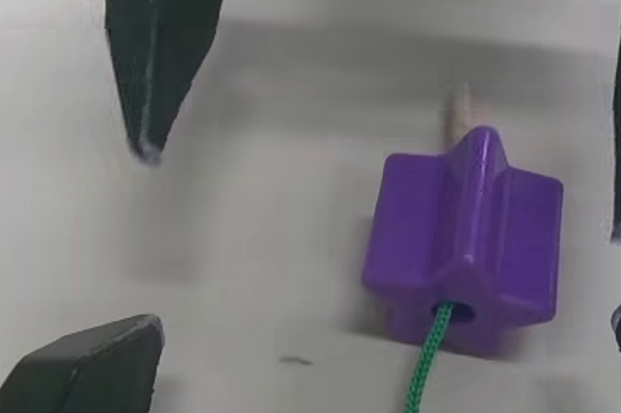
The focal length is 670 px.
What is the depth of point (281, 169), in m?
0.149
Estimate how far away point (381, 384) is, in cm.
12.2
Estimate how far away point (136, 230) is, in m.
0.139
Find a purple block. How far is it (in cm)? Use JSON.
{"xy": [463, 238], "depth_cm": 10.5}
